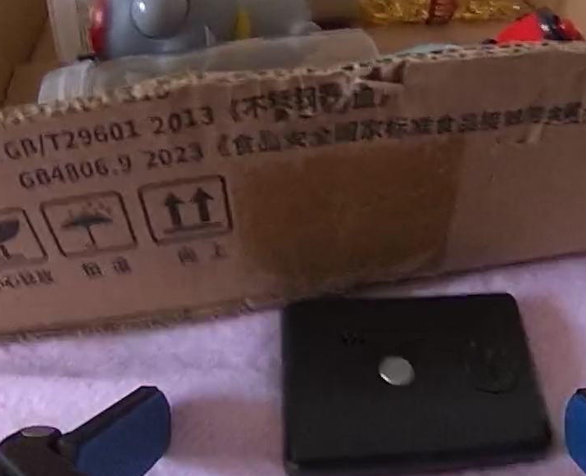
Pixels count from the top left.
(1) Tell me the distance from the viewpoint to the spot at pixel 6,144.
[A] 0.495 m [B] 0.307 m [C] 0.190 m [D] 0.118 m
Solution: [D] 0.118 m
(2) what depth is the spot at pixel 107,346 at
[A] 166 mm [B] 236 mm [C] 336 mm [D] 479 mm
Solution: [A] 166 mm
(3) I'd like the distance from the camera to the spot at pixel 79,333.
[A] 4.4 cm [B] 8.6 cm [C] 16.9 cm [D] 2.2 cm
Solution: [C] 16.9 cm
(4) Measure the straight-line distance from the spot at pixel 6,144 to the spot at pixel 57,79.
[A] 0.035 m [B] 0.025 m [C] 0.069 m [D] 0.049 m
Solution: [A] 0.035 m
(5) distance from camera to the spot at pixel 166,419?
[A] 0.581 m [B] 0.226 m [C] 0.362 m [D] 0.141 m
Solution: [D] 0.141 m
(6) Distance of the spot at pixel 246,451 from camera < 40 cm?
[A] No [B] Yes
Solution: [B] Yes
